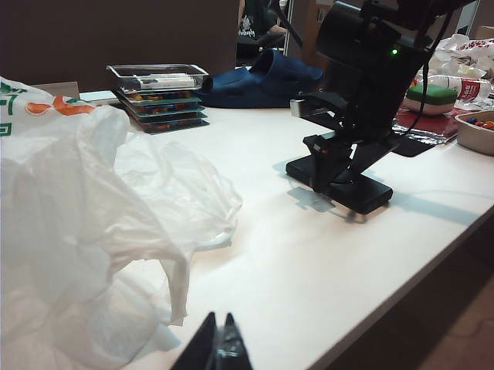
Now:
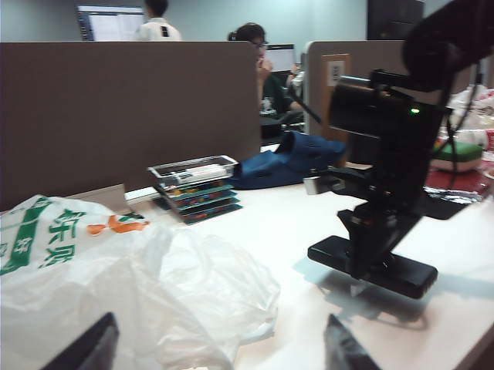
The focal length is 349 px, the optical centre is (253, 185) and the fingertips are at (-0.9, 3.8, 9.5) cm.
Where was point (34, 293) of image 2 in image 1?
out of view
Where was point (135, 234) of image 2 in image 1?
[85, 116]
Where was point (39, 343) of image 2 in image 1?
out of view
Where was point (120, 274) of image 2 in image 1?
[64, 154]
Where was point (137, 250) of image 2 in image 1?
[85, 130]
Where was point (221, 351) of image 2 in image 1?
[177, 247]
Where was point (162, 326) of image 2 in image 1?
[111, 214]
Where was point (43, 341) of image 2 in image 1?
out of view
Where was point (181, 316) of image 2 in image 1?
[134, 206]
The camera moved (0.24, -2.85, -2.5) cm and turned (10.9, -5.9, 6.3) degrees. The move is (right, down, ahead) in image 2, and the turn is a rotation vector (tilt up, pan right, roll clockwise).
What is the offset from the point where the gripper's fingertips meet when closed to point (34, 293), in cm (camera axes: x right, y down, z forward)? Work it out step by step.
In image 1: out of view, so can't triangulate
Depth: about 25.3 cm
Right of the camera = (x - centre x) * depth / focal length = (34 - 253) * 25.3 / 349 = -15.9 cm
Down from the camera = (y - centre y) * depth / focal length = (293 - 185) * 25.3 / 349 = 7.8 cm
Offset = (right, down, depth) - fingertips = (-15.9, 7.8, 25.3) - (-0.9, 3.8, 9.5) = (-15.0, 4.0, 15.8) cm
Would the fingertips close on that exact spot? no
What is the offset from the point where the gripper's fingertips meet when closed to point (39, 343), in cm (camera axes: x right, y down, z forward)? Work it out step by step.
In image 1: out of view, so can't triangulate
Depth: about 24.8 cm
Right of the camera = (x - centre x) * depth / focal length = (39 - 253) * 24.8 / 349 = -15.2 cm
Down from the camera = (y - centre y) * depth / focal length = (343 - 185) * 24.8 / 349 = 11.2 cm
Offset = (right, down, depth) - fingertips = (-15.2, 11.2, 24.8) - (-0.9, 3.8, 9.5) = (-14.3, 7.4, 15.3) cm
Would the fingertips close on that exact spot? no
